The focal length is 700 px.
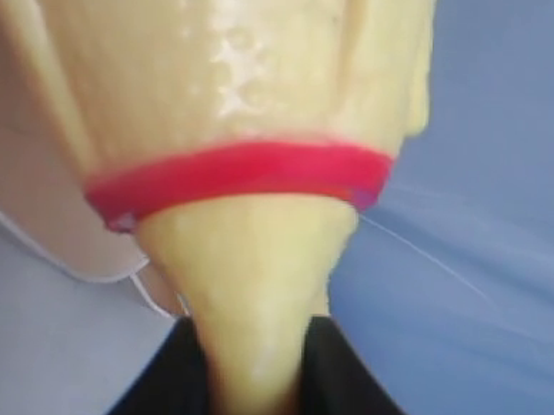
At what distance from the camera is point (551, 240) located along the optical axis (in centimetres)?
83.8

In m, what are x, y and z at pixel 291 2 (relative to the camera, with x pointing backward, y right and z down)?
(-0.088, 0.002, -0.026)

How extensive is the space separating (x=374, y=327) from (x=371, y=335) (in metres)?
0.039

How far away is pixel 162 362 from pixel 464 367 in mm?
1205

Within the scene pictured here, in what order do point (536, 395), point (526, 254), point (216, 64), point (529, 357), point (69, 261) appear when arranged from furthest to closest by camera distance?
1. point (536, 395)
2. point (529, 357)
3. point (526, 254)
4. point (69, 261)
5. point (216, 64)

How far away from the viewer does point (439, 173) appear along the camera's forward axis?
0.820 metres

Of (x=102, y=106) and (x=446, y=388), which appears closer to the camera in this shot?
(x=102, y=106)

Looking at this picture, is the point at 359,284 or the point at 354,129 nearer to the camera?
the point at 354,129

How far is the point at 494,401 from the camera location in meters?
1.298

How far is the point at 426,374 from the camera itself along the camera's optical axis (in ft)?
4.320

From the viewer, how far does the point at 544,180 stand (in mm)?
755

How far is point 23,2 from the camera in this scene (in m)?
0.089

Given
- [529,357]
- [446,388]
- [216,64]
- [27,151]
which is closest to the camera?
[216,64]

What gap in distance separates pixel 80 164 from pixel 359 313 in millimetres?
1162

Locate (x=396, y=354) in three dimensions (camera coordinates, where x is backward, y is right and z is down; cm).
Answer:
(-129.9, 21.5, 26.6)

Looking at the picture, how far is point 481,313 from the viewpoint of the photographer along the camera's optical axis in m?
1.054

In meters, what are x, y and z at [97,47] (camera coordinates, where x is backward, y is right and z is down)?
(-0.087, -0.023, -0.020)

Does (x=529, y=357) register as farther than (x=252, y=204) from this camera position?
Yes

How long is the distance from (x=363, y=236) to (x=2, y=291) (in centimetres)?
67.2

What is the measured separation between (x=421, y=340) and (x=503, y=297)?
9.78 inches

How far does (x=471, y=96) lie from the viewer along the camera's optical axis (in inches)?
27.28

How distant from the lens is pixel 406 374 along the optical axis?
4.439 feet
